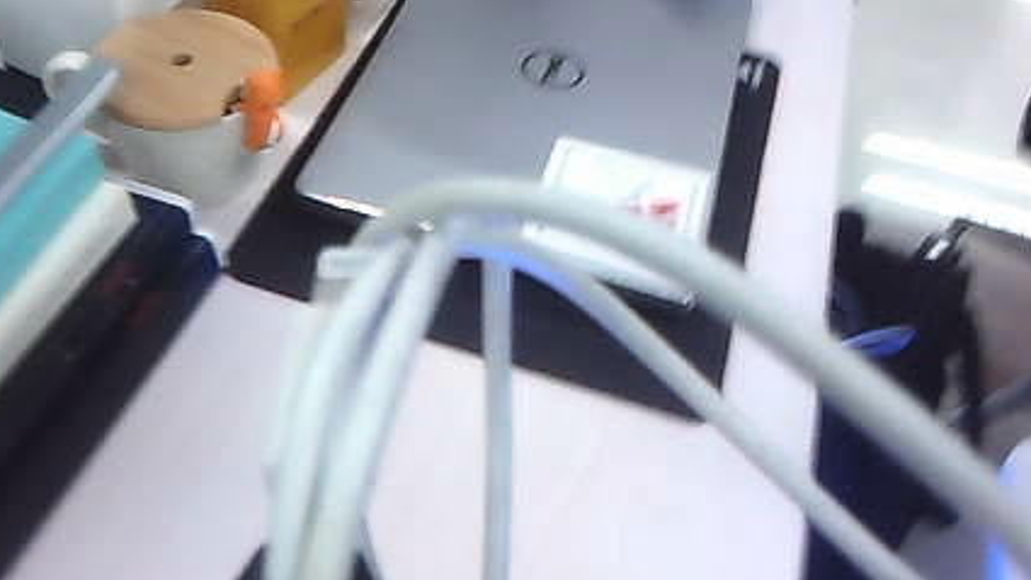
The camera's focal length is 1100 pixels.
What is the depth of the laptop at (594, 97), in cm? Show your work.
Physical span ≈ 22.8 cm
Endpoints: (372, 58), (725, 120)
Span in pixels = √((725 - 372)² + (120 - 58)²) = 358 px
Depth = focal length · physical span / span in pixels = 1100 · 22.8 / 358 = 70.1 cm
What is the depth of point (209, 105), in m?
0.588
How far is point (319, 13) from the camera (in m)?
0.708
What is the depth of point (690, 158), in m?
0.657
